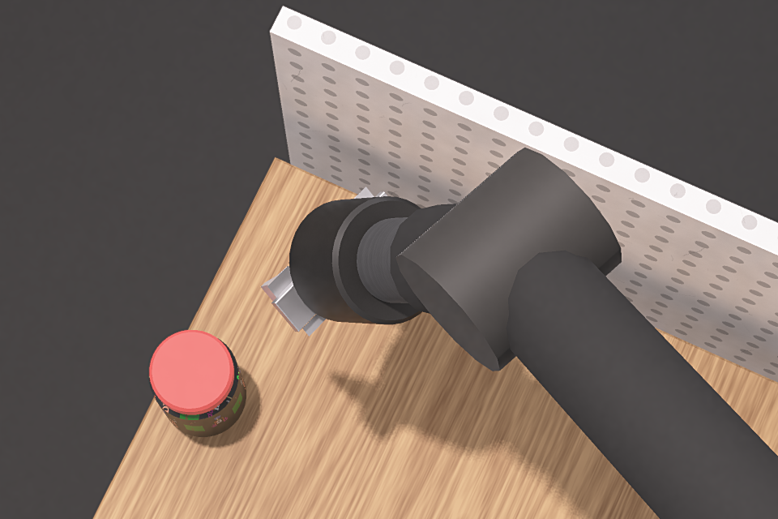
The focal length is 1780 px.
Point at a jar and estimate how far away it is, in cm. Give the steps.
Location: (198, 383)
Opposite edges: (158, 402), (237, 363)
Apparent size = √((237 - 158)² + (402 - 363)²) = 88 px
Actual size ≈ 5.8 cm
Depth = focal length × actual size / apparent size = 1780 × 5.8 / 88 = 117.3 cm
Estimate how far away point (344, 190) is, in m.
1.325
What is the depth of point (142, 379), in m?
1.954
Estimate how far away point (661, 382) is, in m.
0.796
